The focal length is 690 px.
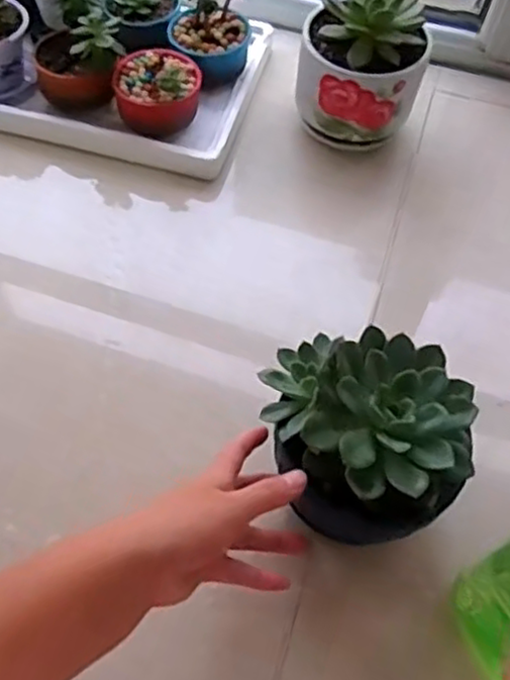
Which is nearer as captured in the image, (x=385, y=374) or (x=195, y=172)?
(x=385, y=374)

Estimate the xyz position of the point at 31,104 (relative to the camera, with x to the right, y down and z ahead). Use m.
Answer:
(-0.266, -0.280, 0.792)

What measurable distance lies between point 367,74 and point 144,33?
0.272 meters

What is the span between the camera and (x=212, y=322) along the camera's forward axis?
69.0 centimetres

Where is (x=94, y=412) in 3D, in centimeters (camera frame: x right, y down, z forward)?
(-14.4, 6.4, 62.3)

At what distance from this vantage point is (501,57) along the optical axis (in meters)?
0.854

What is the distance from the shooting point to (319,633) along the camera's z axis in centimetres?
55.3

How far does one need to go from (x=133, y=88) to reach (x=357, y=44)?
9.46 inches

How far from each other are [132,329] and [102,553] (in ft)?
0.956

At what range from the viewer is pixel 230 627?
545 mm

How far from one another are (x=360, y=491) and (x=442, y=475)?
5.6 centimetres

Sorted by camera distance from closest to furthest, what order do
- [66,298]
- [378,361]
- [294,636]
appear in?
[378,361], [294,636], [66,298]

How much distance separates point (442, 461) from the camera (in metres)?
0.467

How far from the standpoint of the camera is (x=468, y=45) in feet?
2.834

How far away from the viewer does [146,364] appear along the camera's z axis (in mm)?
652

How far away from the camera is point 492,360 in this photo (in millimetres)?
671

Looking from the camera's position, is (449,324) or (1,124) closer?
(449,324)

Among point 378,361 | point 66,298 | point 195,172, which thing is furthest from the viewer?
point 195,172

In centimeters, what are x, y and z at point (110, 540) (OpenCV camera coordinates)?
(-8.6, 11.7, 41.9)

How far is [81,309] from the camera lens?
673mm

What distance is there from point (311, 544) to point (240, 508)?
14.1cm

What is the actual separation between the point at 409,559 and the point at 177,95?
50.2 cm

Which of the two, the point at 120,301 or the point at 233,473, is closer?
the point at 233,473
